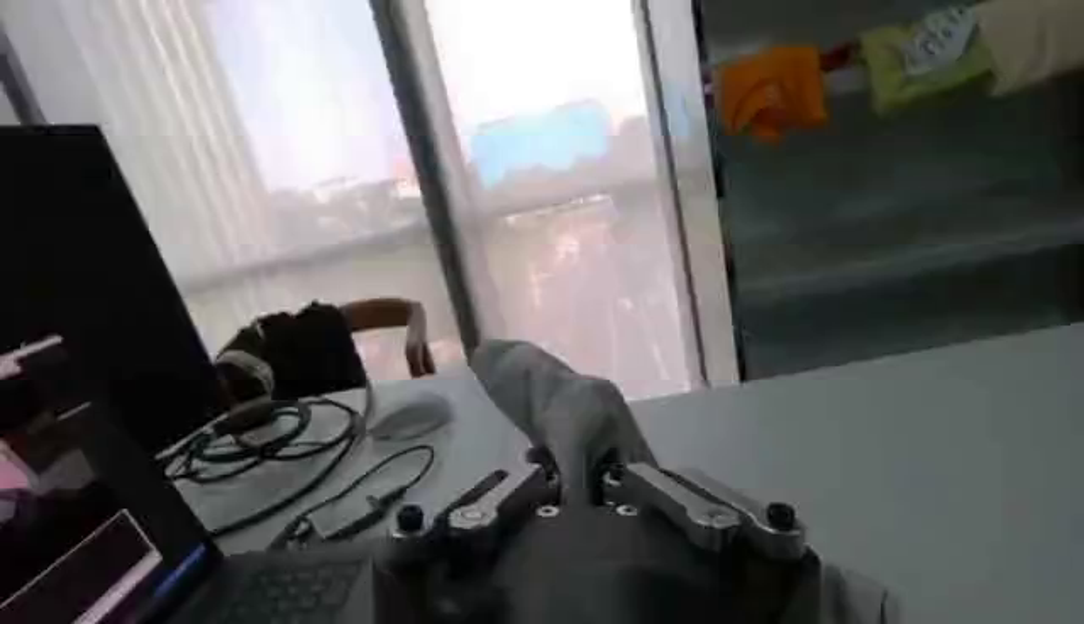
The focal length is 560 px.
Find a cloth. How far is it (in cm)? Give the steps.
Position in the image: (769, 85)
Edge pixels: (762, 52), (782, 133)
Size in the image = sqrt((782 - 762)^2 + (133 - 52)^2) = 83 px
Actual size: about 14.8 cm
Depth = focal length * actual size / size in the image = 560 * 14.8 / 83 = 99.9 cm
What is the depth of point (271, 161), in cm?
179.4
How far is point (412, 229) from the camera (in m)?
1.807
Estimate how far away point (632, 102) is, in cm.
157.0
